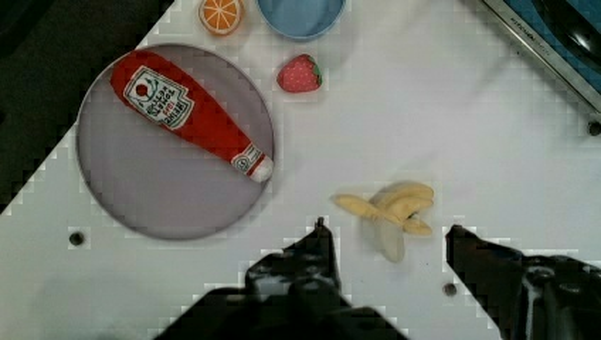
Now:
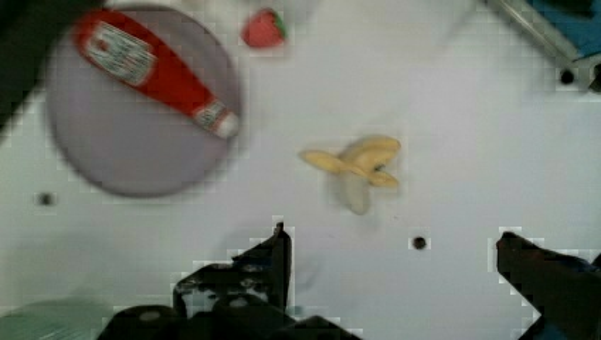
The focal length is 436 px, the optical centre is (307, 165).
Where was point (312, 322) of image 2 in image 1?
on the gripper
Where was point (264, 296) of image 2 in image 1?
on the gripper
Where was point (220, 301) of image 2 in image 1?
on the gripper
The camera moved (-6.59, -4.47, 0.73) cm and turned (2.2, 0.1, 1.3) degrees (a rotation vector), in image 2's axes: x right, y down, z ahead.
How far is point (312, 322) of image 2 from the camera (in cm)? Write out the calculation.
In image 1: it moves with the camera, so can't triangulate
Depth by eye ≈ 8.6 cm
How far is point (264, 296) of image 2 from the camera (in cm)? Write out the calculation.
In image 1: it moves with the camera, so can't triangulate
Depth by eye ≈ 10.8 cm
